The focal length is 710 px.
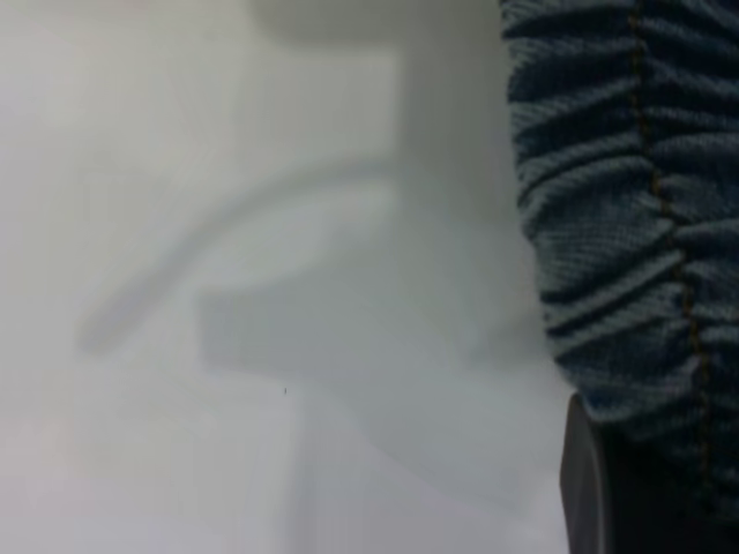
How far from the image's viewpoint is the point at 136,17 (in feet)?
0.71

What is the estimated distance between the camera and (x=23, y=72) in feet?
0.72

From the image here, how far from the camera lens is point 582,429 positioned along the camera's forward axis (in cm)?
11.8

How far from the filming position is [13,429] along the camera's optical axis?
243 millimetres

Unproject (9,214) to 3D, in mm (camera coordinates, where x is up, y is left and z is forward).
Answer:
(23, 117, 228)

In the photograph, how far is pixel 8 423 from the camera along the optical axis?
242 millimetres

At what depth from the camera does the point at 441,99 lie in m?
0.22

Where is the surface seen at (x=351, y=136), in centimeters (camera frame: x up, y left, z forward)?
(4.7, 0.8, 22.2)

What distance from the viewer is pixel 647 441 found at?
111 mm

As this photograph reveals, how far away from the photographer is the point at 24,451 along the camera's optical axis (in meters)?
0.24
